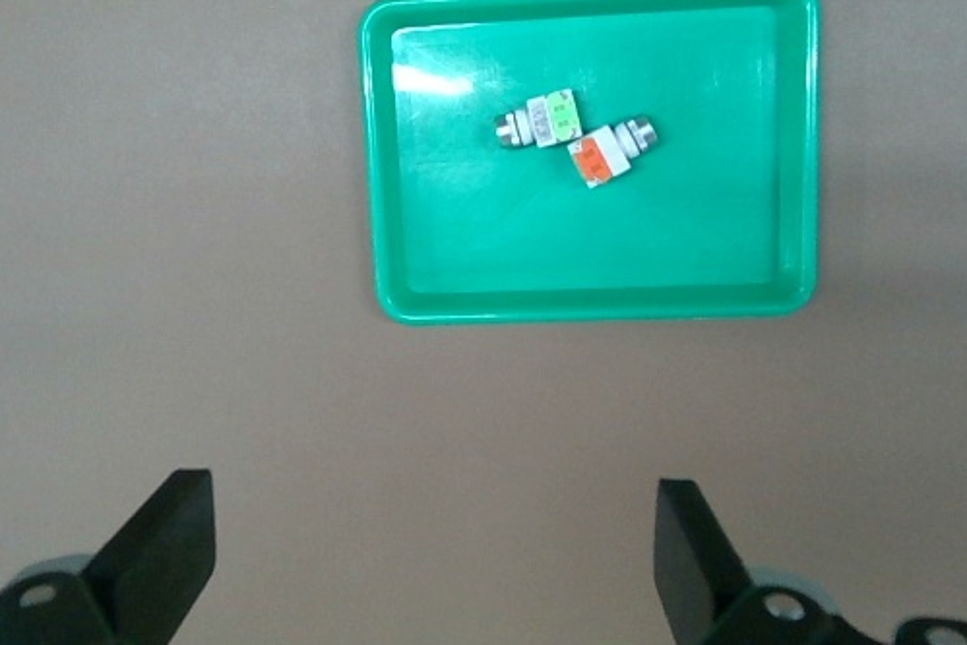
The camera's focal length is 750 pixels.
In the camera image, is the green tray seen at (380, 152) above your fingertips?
Yes.
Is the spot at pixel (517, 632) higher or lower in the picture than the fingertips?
Lower.
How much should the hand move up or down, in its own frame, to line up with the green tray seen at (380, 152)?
Up: 9.2cm.
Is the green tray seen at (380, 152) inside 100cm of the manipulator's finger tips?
Yes.
